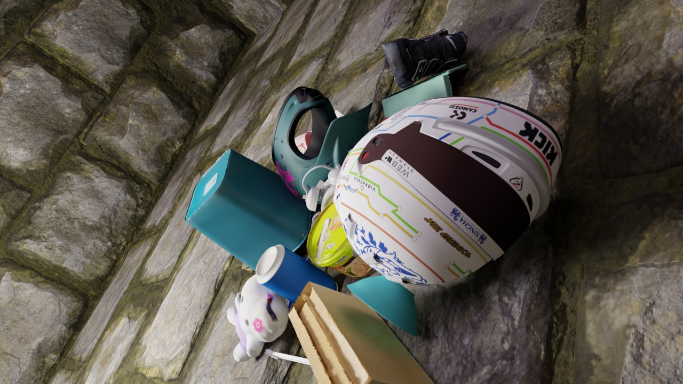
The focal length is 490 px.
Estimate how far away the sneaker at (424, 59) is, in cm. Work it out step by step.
Edges: (390, 68), (467, 37)
Actual size across the view ≈ 17.4 cm
Apparent size = √((467 - 390)² + (68 - 37)²) = 83 px
Distance from the camera = focal length · actual size / apparent size = 490 · 17.4 / 83 = 102.7 cm
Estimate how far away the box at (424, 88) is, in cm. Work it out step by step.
Edges: (384, 118), (465, 65)
Actual size across the view ≈ 20.9 cm
Apparent size = √((465 - 384)² + (118 - 65)²) = 97 px
Distance from the camera = focal length · actual size / apparent size = 490 · 20.9 / 97 = 105.6 cm
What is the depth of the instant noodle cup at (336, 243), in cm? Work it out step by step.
Edges: (326, 205), (367, 276)
Actual size across the view ≈ 14.9 cm
Apparent size = √((367 - 326)² + (276 - 205)²) = 82 px
Distance from the camera = focal length · actual size / apparent size = 490 · 14.9 / 82 = 89.0 cm
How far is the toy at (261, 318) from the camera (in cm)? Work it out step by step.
Edges: (285, 298), (235, 360)
Actual size across the view ≈ 15.7 cm
Apparent size = √((285 - 235)² + (360 - 298)²) = 80 px
Distance from the camera = focal length · actual size / apparent size = 490 · 15.7 / 80 = 96.2 cm
